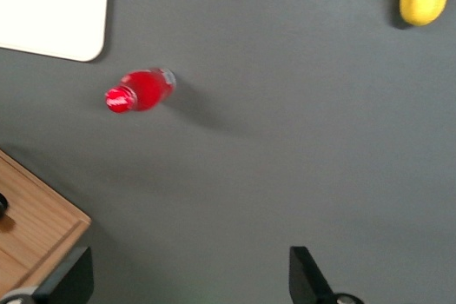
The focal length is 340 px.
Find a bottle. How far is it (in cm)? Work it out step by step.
Position in the image: (141, 89)
Opposite edges: (137, 71), (144, 110)
Apparent span = √((144 - 137)² + (110 - 71)²) = 40 px
Physical span ≈ 5.0 cm
Depth = focal length · physical span / apparent span = 340 · 5.0 / 40 = 42.5 cm
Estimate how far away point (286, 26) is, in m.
0.490
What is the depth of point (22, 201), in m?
0.513
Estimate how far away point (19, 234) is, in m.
0.463
